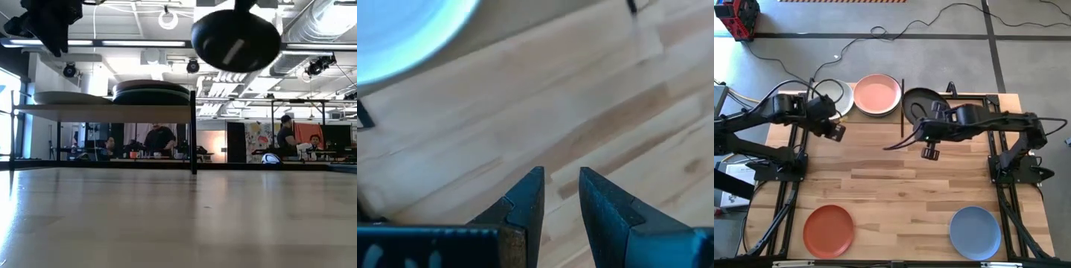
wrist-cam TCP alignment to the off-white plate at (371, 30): Left 12 cm / up 7 cm
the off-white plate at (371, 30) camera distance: 15 cm
